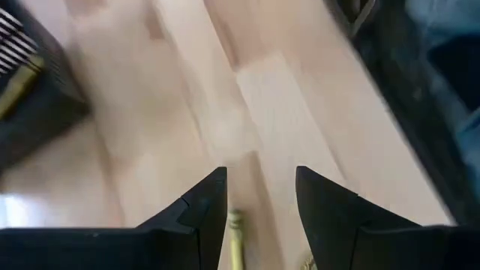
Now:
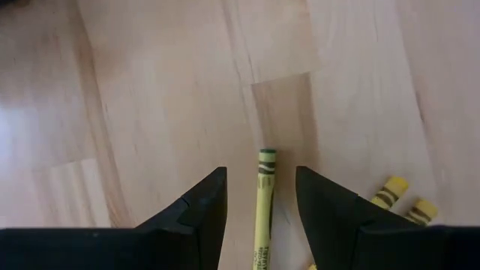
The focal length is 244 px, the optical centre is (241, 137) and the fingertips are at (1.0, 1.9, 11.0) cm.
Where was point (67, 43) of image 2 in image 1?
[94, 156]
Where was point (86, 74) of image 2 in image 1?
[106, 176]
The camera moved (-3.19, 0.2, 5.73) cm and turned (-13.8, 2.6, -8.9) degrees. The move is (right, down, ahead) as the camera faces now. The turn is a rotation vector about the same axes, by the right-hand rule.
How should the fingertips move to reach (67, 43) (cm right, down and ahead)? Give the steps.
Match in image 1: (94, 156)
Lens distortion: small, but the shift is too small to rely on once the turn is undone
Estimated depth ≈ 13.8 cm
Right of the camera ≈ -10.0 cm
Down from the camera ≈ -5.4 cm
Offset = (right, down, depth) − fingertips = (-10.0, -5.4, 13.8) − (1.0, 1.9, 11.0) = (-11.0, -7.3, 2.8) cm
Would closing now pinch that exact spot? no
